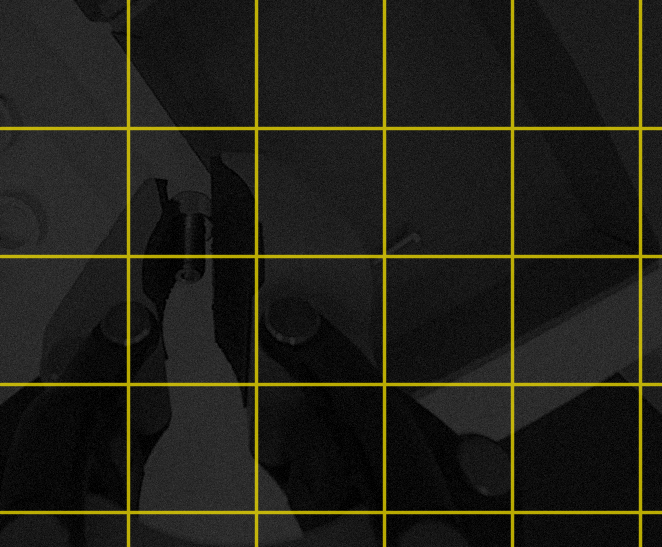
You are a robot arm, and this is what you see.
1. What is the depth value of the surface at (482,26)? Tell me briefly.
Depth: 366 mm.
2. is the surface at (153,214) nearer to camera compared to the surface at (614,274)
Yes.
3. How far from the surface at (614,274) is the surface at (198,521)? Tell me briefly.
Estimated: 407 mm.
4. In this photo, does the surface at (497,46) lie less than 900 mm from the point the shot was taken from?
Yes.
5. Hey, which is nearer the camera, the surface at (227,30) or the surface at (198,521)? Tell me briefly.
The surface at (227,30), it seems.
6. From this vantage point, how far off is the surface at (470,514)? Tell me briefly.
It's 74 mm away.
